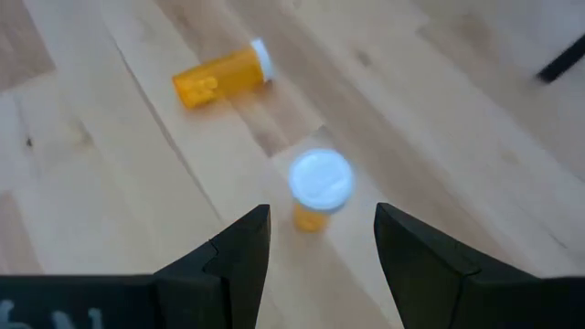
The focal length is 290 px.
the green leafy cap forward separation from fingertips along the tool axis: Not visible
